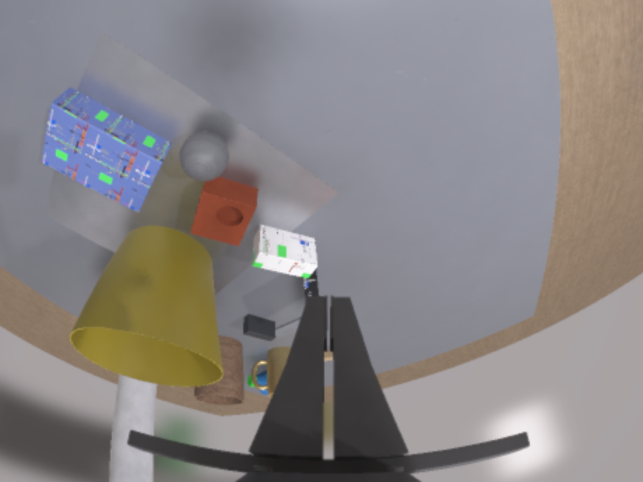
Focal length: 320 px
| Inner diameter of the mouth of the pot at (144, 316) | 0.170 metres |
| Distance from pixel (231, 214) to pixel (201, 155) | 0.085 metres |
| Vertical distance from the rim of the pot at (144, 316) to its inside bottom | 0.140 metres |
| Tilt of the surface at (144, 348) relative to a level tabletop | 80° |
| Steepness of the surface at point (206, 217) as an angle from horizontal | 0° |
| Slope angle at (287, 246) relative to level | 90° |
